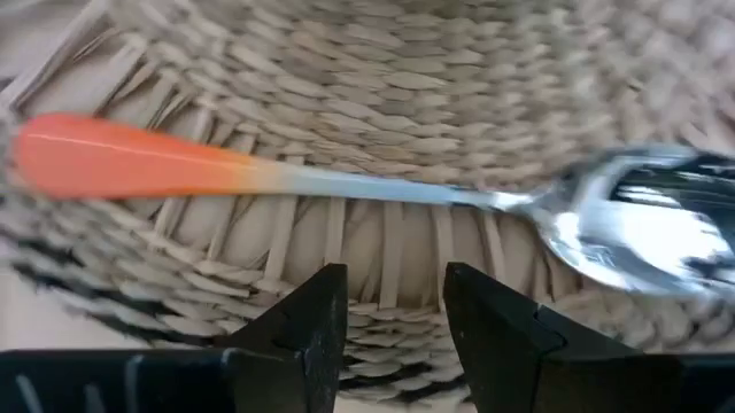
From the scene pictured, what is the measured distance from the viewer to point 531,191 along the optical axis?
0.108 meters

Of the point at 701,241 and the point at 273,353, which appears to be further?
the point at 701,241

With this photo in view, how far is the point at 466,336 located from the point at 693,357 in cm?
5.6

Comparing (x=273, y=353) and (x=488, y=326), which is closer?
(x=273, y=353)

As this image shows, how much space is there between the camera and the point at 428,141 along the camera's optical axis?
0.104 metres

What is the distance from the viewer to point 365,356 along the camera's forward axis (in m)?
0.103

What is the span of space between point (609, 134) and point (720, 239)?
0.042m

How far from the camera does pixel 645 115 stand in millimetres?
110

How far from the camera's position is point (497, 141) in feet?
0.347

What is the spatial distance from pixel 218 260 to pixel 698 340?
144mm

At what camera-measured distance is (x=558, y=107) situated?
107 millimetres

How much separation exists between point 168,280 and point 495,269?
93 millimetres

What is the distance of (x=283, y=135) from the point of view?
10.8 cm

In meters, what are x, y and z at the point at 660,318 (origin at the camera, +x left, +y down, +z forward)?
(-0.089, 0.032, 0.111)

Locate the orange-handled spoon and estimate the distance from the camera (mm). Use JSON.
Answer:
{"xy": [379, 182], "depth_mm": 109}

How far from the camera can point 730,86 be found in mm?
111

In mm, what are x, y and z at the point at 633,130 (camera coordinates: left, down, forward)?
(-80, -24, 110)
